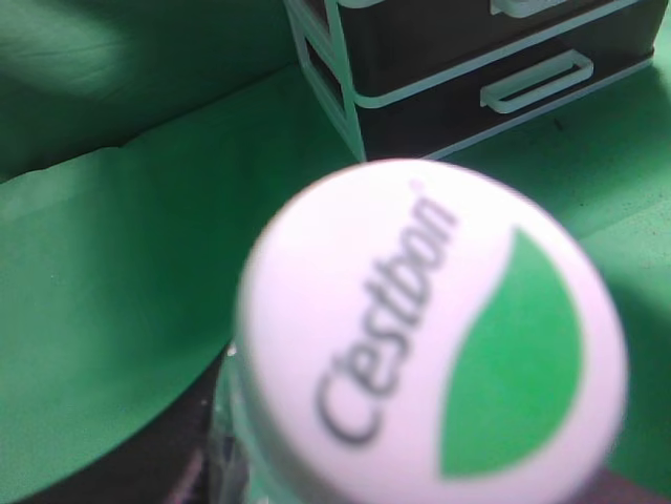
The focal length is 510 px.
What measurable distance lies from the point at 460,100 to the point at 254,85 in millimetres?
286

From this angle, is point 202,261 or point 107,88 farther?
point 107,88

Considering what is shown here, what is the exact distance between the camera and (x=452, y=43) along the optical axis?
17.41 inches

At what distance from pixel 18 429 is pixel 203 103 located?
0.404 meters

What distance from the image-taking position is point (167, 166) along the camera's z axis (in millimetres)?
596

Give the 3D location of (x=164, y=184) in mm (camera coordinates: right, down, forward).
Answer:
(-191, -56, 578)

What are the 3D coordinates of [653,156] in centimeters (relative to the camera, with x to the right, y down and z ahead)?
(30.1, -7.3, 49.1)

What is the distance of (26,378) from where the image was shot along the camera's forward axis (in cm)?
46.0

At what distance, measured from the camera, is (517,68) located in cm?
49.2

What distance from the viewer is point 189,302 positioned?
479mm

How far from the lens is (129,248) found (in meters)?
0.530

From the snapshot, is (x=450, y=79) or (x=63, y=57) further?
(x=63, y=57)

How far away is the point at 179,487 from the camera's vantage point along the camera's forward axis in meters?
0.063

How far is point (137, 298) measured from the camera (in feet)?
1.612

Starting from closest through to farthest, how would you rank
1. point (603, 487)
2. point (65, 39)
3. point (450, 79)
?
point (603, 487), point (450, 79), point (65, 39)

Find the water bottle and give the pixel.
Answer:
(419,336)

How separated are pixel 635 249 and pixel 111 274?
1.576 ft

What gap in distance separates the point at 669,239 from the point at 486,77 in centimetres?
21.1
